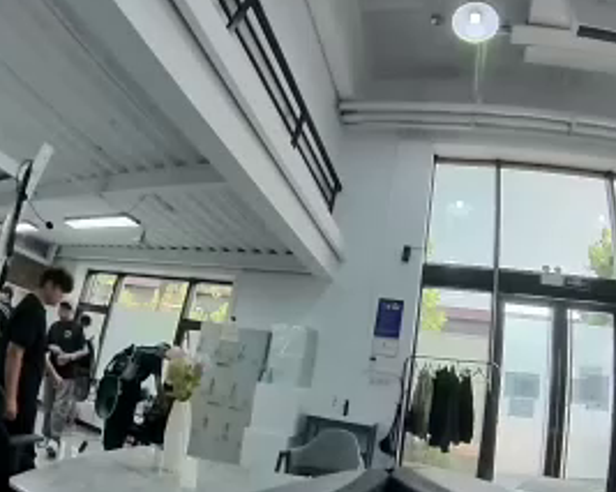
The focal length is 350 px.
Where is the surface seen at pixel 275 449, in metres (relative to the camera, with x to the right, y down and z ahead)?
(-0.385, 1.973, 3.120)

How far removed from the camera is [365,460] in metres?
3.090

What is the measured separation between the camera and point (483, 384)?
337.1cm

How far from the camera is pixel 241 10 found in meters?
2.521

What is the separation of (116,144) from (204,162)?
815 millimetres

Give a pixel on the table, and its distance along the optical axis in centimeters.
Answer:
[144,486], 76.0 centimeters

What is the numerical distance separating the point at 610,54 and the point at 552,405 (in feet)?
14.012

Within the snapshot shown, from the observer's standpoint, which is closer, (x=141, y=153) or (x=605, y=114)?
(x=141, y=153)

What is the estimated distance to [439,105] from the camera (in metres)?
4.314

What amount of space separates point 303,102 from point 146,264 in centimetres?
355.2

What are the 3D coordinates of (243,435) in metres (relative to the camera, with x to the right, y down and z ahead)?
(-0.741, 1.941, 3.362)

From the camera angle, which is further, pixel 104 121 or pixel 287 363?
pixel 287 363

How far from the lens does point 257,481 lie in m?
0.977

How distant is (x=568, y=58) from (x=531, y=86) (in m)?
0.870

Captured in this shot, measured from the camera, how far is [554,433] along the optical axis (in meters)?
2.904

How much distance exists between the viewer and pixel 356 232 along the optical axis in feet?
14.738

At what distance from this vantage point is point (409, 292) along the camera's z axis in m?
3.913
